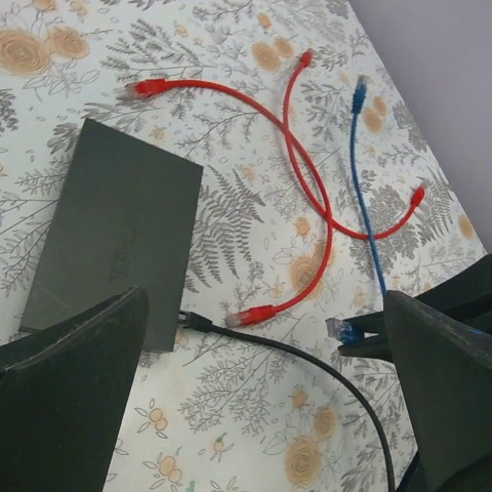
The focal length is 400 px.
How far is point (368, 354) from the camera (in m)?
0.269
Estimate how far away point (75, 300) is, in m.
0.262
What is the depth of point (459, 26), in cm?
58.1
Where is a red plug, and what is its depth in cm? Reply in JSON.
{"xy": [254, 315], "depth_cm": 35.3}
